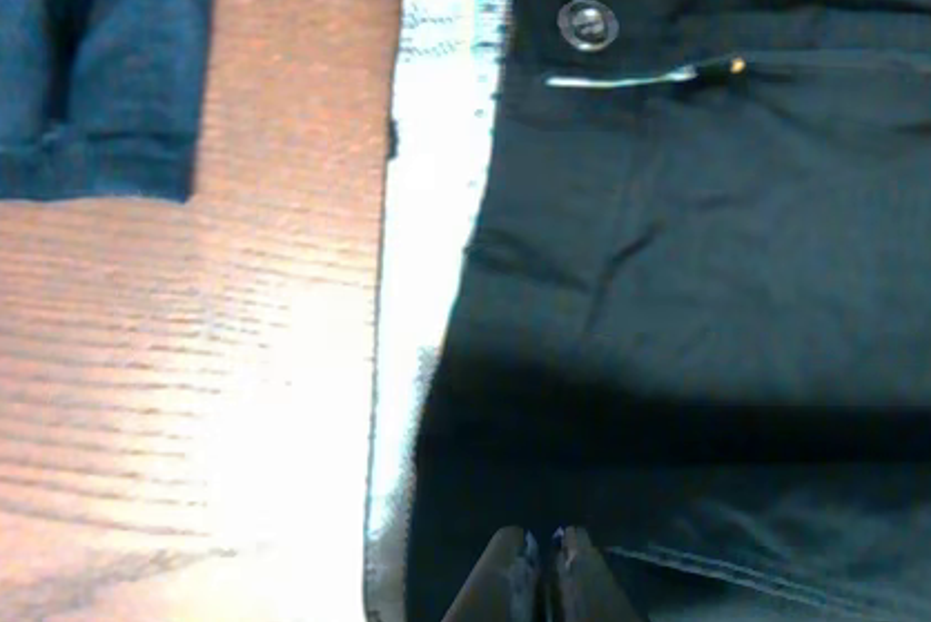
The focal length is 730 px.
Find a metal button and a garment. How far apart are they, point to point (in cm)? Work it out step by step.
Metal button: at (589, 23), depth ≈ 20.2 cm
Garment: at (18, 14), depth ≈ 16.1 cm
Offset in the image plane ≈ 13.1 cm
Depth offset = 20.2 − 16.1 = 4.1 cm
Total distance = √(offset in the image plane² + depth offset²) = √(13.1² + 4.1²) = 13.7 cm
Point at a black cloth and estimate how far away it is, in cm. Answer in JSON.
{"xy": [849, 348], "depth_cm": 23.8}
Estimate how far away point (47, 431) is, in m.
0.209
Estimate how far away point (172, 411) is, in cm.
21.3
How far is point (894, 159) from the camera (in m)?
0.225
